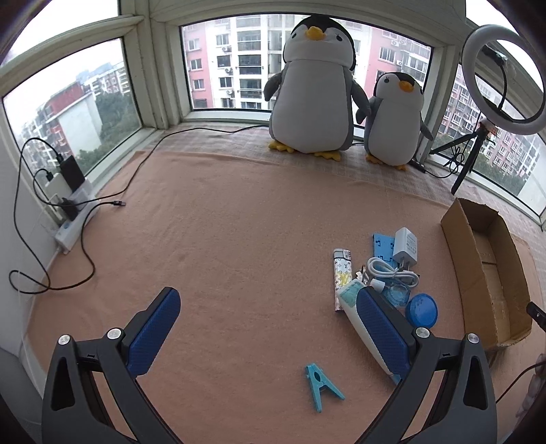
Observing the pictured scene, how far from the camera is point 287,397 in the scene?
153mm

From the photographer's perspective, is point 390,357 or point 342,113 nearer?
point 390,357

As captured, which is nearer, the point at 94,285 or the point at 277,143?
the point at 94,285

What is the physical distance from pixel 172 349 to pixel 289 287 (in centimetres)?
15.1

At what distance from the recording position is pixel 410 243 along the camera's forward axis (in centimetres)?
23.4

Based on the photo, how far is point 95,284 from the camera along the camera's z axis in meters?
0.219

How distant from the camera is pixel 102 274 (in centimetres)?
22.9

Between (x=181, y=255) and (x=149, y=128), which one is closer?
(x=181, y=255)

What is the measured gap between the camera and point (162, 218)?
0.972 feet

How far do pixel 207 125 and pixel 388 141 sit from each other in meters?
0.449

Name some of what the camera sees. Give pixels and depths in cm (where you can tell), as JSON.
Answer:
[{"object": "round blue lid", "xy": [423, 309], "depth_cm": 18.7}, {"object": "patterned lighter", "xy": [342, 277], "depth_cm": 22.5}, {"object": "white USB charger", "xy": [406, 248], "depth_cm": 22.6}, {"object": "peach blanket", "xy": [221, 239], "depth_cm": 27.2}, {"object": "teal clothespin", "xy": [321, 386], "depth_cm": 15.0}, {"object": "coiled white cable", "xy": [392, 273]}]

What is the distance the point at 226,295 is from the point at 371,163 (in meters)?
0.381

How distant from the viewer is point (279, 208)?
1.007 feet

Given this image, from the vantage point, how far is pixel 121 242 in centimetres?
26.6

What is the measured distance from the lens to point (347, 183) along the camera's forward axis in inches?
13.62

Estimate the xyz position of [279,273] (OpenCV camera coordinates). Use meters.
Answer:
(0.012, 0.054, 0.242)

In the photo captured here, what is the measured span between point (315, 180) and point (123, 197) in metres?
0.363

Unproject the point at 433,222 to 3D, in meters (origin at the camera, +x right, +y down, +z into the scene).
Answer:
(0.294, -0.007, 0.290)
